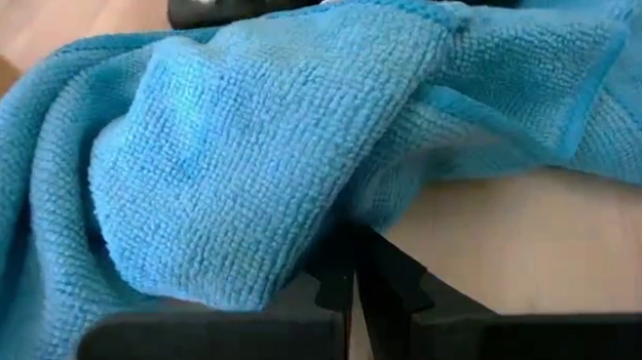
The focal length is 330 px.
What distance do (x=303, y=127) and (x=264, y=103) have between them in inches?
0.46

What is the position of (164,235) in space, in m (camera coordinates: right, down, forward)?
(-0.038, 0.014, 0.081)

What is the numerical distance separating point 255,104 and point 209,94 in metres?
0.013

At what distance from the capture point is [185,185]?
0.083 meters

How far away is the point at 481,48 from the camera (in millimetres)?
92

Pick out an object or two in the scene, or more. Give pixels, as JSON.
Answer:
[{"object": "cloth", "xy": [322, 215]}]

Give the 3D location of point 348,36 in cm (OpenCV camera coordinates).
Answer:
(0.7, -3.5, 8.2)

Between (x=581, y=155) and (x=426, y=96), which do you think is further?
(x=581, y=155)

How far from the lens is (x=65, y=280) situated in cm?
8.7

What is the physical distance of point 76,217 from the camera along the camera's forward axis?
9.2 cm

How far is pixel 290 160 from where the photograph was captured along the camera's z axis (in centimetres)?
7.7

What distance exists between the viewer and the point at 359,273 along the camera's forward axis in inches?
3.54

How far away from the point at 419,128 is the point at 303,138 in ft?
0.104

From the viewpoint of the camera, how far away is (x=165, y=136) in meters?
0.086

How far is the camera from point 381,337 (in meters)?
0.075

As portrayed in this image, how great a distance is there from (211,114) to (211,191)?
0.063 feet
